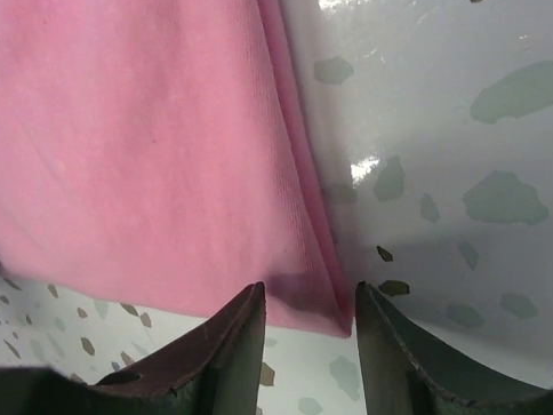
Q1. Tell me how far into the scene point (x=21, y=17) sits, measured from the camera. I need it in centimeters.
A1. It's 17.0 cm away.

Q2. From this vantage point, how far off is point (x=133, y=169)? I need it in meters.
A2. It's about 0.170 m away.

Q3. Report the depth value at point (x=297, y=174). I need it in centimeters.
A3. It's 13.8 cm away.

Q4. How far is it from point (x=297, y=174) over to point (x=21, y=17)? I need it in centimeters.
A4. 11.5 cm or so.

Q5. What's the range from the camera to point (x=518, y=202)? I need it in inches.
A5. It's roughly 4.3 in from the lens.

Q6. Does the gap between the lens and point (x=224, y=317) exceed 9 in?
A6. Nope

